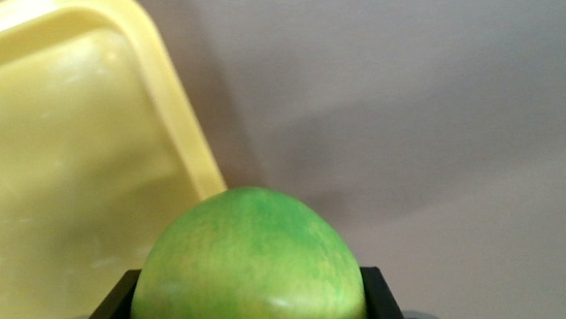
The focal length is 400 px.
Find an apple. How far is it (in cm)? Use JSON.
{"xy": [252, 282], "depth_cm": 11.0}
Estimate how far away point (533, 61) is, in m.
0.223
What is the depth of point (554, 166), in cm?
24.5
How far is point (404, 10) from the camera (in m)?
0.213
